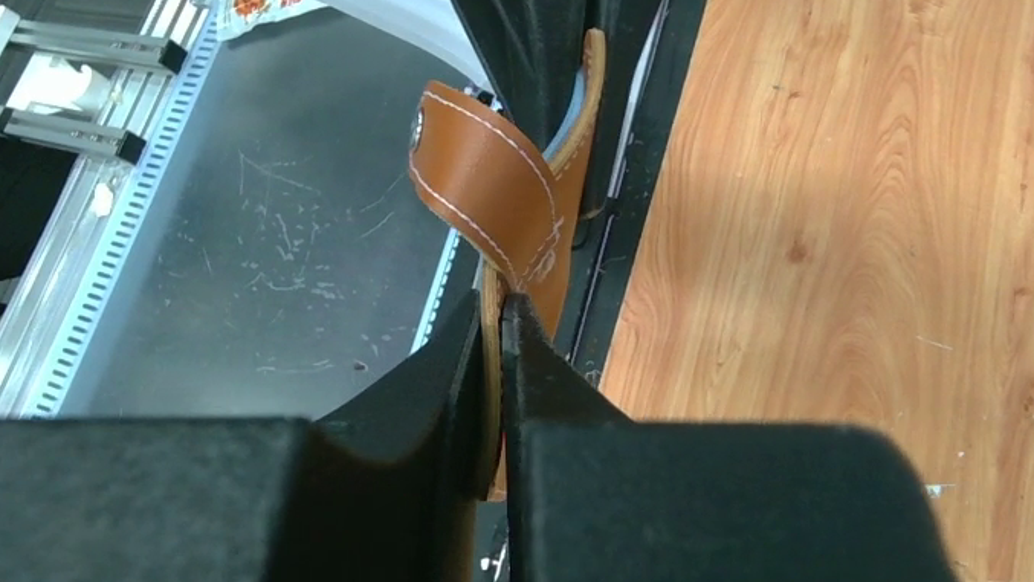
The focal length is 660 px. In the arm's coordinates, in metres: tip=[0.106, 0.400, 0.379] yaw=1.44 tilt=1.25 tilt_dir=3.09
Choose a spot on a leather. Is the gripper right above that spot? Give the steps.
Leather: at (501, 193)
Going straight down, the gripper lands at: (628, 424)
Error right in the picture ≈ 0.009 m (measured in the arm's xy plane; from this camera angle, the point appears left of the landing spot)
Error up in the picture ≈ 0.013 m
Picture right, in the arm's axes = (cos(yaw), sin(yaw)) = (cos(1.44), sin(1.44)) = (0.130, 0.991)
Picture up, in the arm's axes = (-sin(yaw), cos(yaw)) = (-0.991, 0.130)
Move = error right × picture right + error up × picture up = 0.009 × (0.130, 0.991) + 0.013 × (-0.991, 0.130) = (-0.012, 0.011) m
Goal = tip + move = (0.106, 0.400) + (-0.012, 0.011) = (0.094, 0.411) m
Distance to move = √((-0.012)² + 0.011²) = 0.016 m
Lined up (within 0.02 m)? 0.016 < 0.02, so yes
